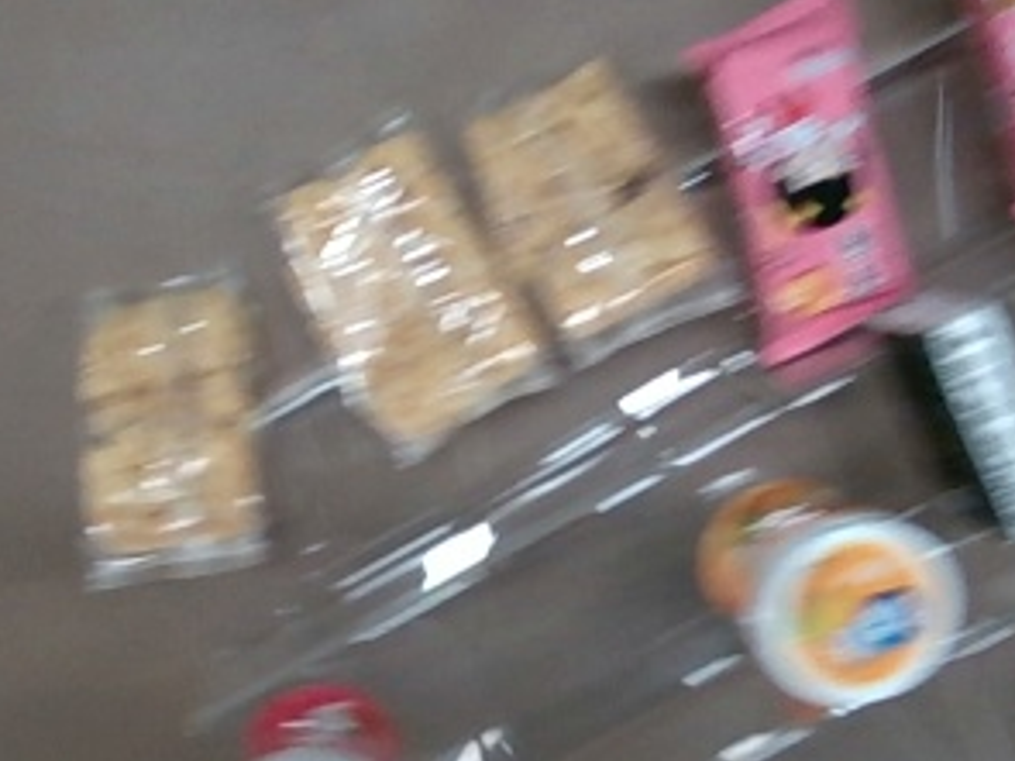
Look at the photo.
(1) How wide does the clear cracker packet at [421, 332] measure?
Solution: 2.8 inches.
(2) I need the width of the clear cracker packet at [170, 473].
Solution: 2.4 inches.
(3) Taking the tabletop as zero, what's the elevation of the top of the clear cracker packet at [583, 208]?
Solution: 2.3 inches.
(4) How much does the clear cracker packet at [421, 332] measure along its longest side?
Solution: 4.2 inches.
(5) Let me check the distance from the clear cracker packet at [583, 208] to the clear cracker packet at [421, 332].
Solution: 2.9 inches.
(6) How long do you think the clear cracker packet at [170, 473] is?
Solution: 4.3 inches.
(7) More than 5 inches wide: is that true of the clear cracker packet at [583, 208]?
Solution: No.
